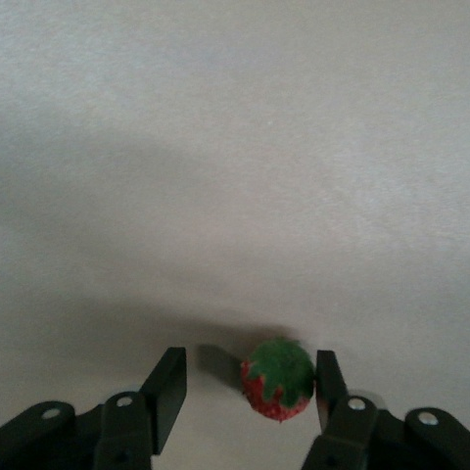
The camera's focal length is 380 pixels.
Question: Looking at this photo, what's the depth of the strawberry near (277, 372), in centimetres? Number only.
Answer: 14.3

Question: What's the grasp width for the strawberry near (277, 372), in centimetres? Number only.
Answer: 2.8

